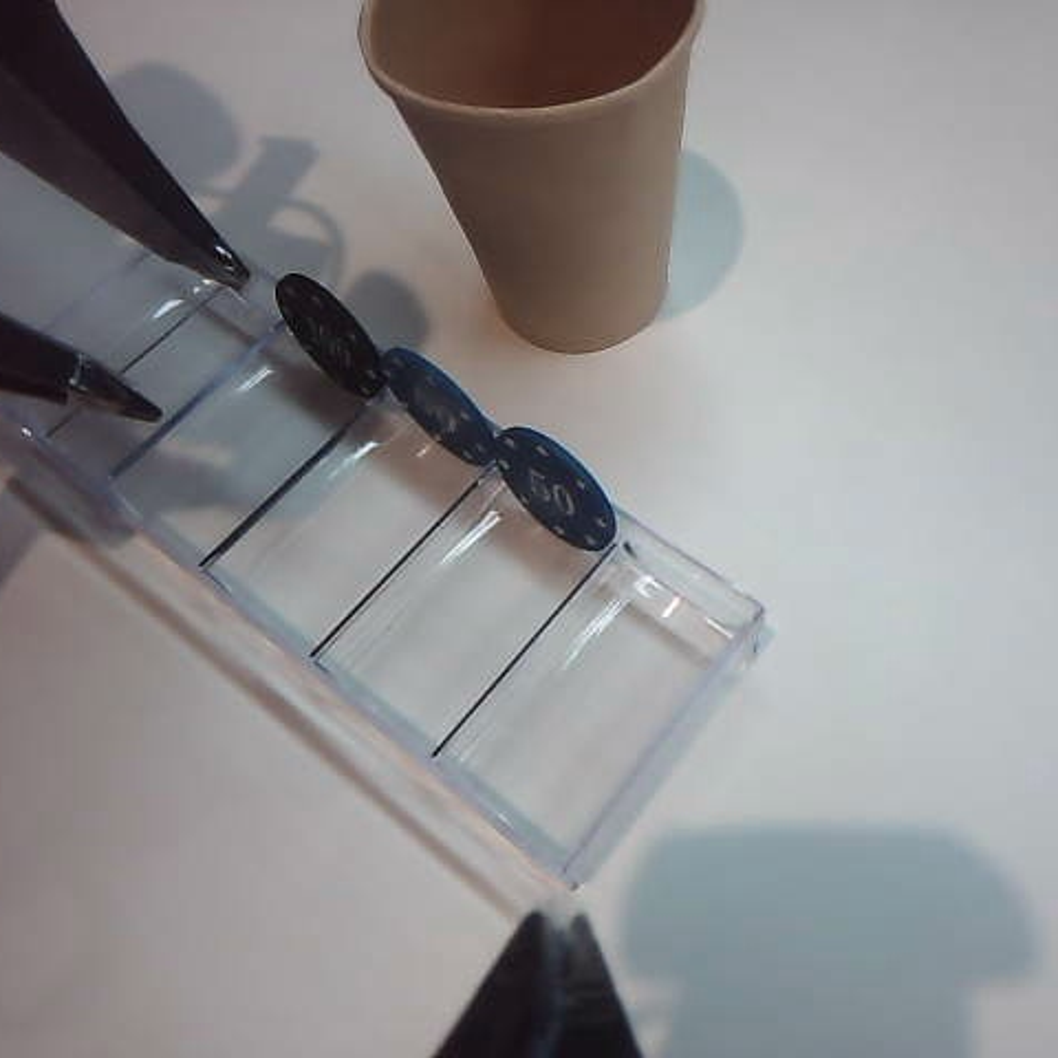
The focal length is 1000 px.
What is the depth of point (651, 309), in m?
0.291
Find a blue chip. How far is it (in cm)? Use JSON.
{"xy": [552, 483], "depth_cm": 24.4}
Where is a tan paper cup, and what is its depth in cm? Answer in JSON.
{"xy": [536, 131], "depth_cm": 20.9}
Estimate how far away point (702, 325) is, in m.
0.295
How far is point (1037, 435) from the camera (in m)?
0.271
